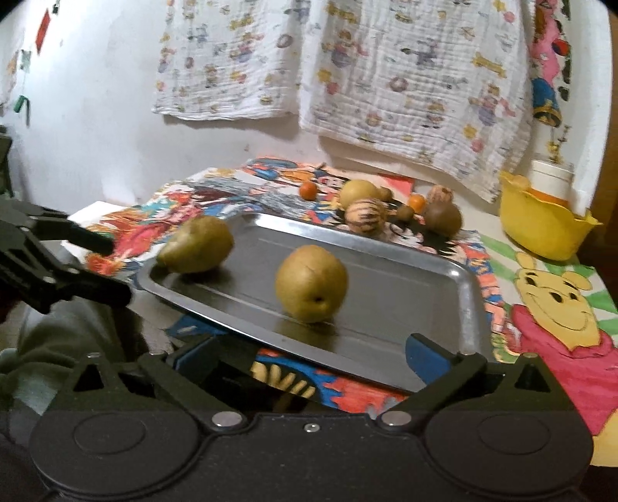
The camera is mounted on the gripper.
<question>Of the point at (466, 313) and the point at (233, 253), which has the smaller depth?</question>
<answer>The nearer one is the point at (466, 313).</answer>
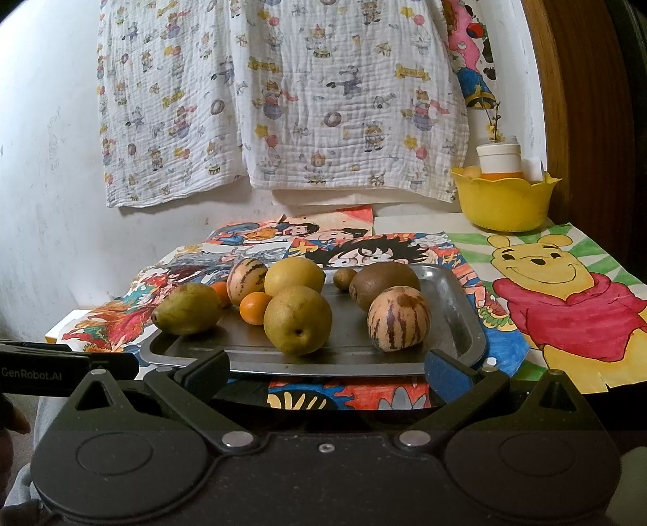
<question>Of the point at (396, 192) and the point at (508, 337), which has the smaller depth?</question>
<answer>The nearer one is the point at (508, 337).</answer>
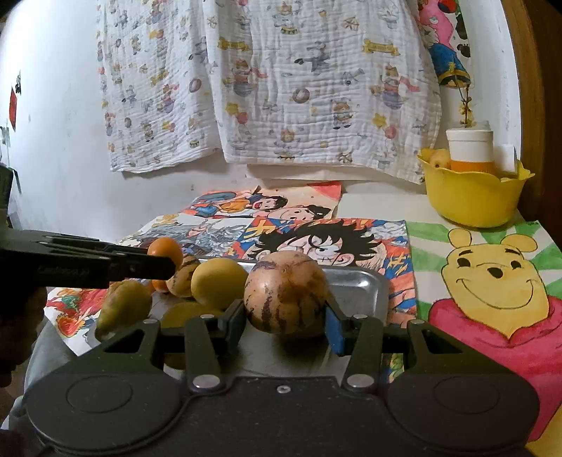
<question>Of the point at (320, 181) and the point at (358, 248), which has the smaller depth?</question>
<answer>The nearer one is the point at (358, 248).</answer>
